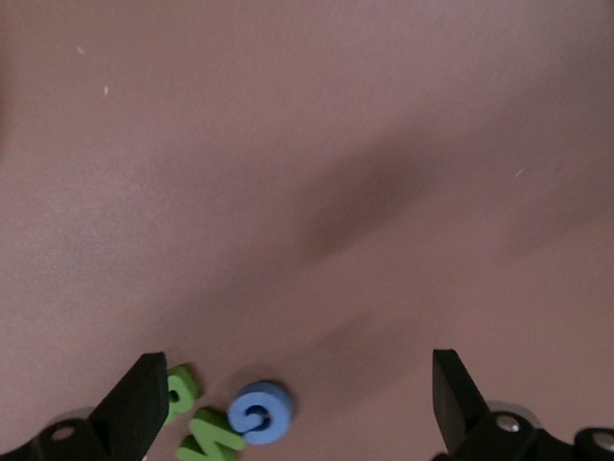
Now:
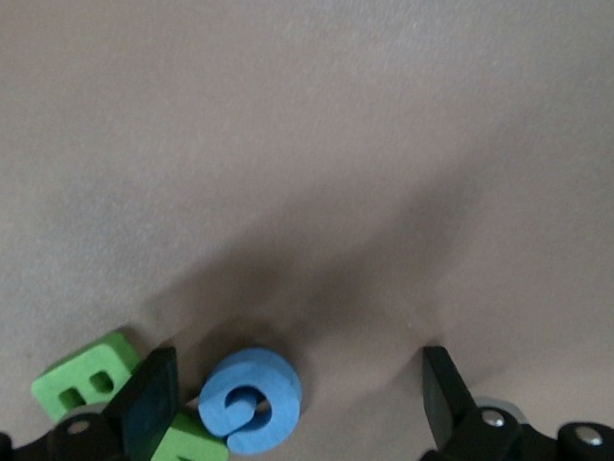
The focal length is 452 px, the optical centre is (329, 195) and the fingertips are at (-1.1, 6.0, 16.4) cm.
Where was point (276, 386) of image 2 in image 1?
[276, 407]
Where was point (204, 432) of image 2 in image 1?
[229, 429]
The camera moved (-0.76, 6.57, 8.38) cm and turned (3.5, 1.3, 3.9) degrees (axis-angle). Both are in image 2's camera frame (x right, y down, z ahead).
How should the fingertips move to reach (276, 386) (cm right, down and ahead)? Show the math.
In image 1: (276, 407)
Lens distortion: small
Corrected for the turn = (276, 407) rotated by (-3.5, -1.3, -3.9) degrees = (280, 446)
Parallax in y = 446 - 386 = 60 px
Pixels from centre = 446 - 195 = 251 px
Depth = (focal length · move down - pixels from centre · move ahead) / parallax = (452 · 6.57 - 251 · 8.38) / 60 = (2969.64 - 2103.38) / 60 = 866.26 / 60 = 14.4 cm
Right of the camera = (x - centre x) · depth / focal length = (276 - 329) · 14.4 / 452 = -1.7 cm
Down from the camera = (y - centre y) · depth / focal length = (386 - 195) · 14.4 / 452 = 6.1 cm
From the fingertips = (right, down, depth) - fingertips = (-1.7, 6.1, 14.4) - (-1.1, 6.0, 16.4) = (-0.6, 0.1, -2.0) cm
Would the fingertips close on that exact spot? yes
